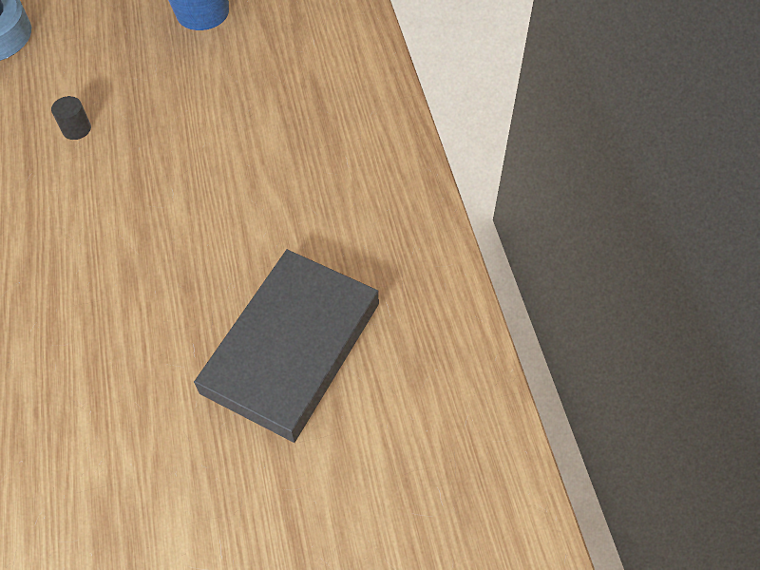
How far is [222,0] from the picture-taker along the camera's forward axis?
876mm

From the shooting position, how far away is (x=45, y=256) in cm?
74.6

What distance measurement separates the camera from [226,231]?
0.759 metres

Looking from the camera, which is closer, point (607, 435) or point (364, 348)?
point (364, 348)

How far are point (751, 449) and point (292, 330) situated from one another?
0.588 metres

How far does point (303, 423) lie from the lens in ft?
2.142

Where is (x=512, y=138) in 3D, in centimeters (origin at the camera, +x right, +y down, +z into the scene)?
(25.4, -28.1, 159.6)

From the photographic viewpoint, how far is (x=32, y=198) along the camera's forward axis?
0.780 m

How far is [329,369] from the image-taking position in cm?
65.9

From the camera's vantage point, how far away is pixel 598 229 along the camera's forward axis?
127.0 cm

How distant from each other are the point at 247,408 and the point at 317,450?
6.4cm

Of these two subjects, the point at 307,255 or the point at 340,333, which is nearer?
the point at 340,333

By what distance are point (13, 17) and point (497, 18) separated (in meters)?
1.563

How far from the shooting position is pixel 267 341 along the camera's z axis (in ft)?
2.204

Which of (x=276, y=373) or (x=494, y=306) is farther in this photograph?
(x=494, y=306)

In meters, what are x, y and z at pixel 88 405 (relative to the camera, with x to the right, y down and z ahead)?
(-0.235, 0.097, 0.672)

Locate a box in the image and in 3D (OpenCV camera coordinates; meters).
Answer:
(288,345), at (-0.074, 0.048, 0.670)

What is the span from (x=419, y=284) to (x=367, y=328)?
6.2 centimetres
